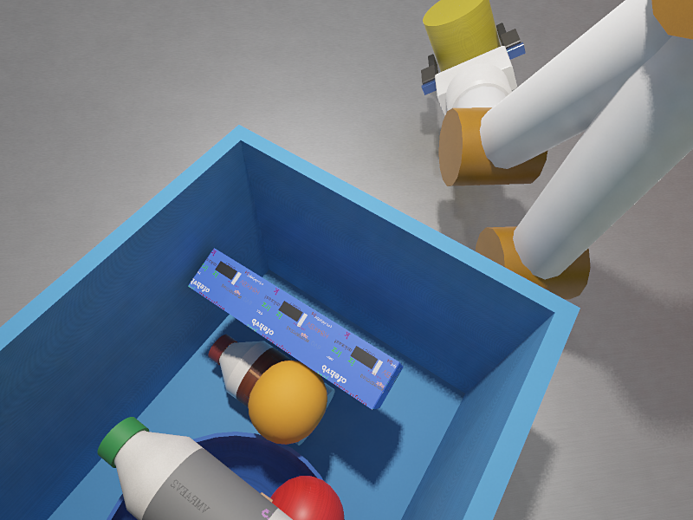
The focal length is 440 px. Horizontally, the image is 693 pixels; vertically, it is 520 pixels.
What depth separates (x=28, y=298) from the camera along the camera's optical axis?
51.6cm

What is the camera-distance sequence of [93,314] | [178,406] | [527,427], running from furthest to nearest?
[178,406] > [93,314] > [527,427]

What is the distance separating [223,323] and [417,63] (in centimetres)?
57.3

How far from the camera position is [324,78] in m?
0.747

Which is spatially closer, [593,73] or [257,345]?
[593,73]

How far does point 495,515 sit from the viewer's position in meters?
0.422

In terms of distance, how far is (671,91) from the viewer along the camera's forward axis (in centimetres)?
23.9

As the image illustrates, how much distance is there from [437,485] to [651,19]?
0.336m

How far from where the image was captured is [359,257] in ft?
1.283

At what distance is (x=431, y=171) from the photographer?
2.127 feet

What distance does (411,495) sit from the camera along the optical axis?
0.425 meters

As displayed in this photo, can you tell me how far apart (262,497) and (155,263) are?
19.2 centimetres

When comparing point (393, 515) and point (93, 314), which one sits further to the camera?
point (393, 515)

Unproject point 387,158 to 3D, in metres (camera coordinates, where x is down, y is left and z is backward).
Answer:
(-0.154, -0.062, -0.658)

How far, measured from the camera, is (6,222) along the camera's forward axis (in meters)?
0.570

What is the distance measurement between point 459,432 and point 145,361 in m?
0.294

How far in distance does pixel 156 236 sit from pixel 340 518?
0.248 metres

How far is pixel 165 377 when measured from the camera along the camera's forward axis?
1.504 feet

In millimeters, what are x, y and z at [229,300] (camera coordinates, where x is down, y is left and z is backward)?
(35, 101, -374)

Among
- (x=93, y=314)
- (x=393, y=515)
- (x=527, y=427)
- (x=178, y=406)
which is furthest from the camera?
(x=178, y=406)

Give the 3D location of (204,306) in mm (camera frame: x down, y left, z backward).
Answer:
(48, 148, -451)

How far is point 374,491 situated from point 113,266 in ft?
1.036
